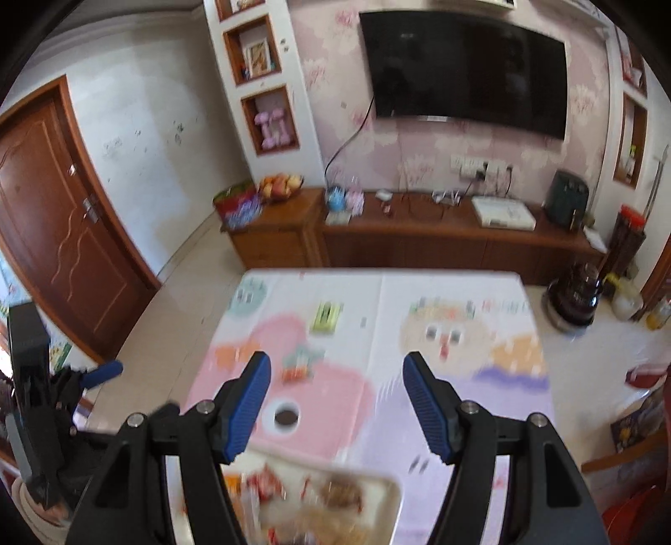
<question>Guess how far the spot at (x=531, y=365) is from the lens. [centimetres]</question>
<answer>34.1 centimetres.</answer>
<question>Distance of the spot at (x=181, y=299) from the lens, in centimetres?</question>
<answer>168.9 centimetres.</answer>
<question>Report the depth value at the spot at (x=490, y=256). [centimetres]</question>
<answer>114.4 centimetres.</answer>
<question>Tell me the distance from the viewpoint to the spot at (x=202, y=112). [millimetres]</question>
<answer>1928 millimetres.</answer>
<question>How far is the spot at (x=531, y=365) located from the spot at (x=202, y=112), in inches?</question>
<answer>121.1 inches.</answer>
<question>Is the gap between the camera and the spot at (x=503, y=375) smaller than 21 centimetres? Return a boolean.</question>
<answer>False</answer>
